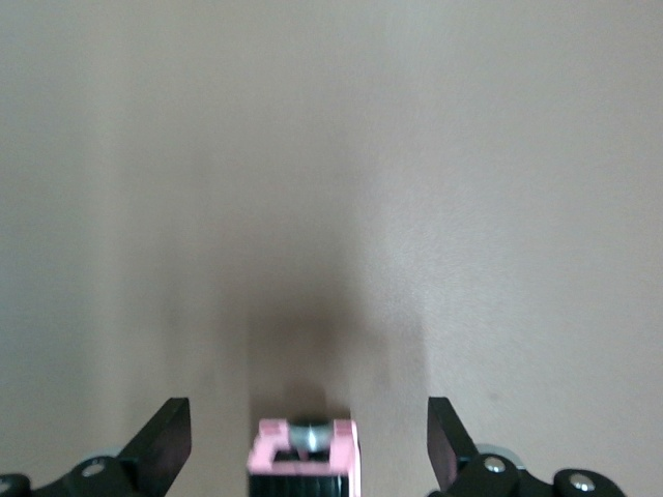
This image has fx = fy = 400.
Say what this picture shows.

It shows a robot gripper's two fingers on either side of a small pink and black object, with a plain pale surface filling the rest of the view.

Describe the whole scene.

A plain, pale grey surface with soft reflections and a blurry dark shadow fills most of the view. Two black gripper fingers with silver screws come in from the bottom corners. Between them, at the bottom edge, is a small pink and black object with a shiny rounded part in the middle.

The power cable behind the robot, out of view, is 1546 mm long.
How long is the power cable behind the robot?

1546 mm

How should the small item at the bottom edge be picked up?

Centre the gripper on it and close the fingers gently on its sides.

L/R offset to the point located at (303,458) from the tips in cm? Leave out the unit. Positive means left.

0.3

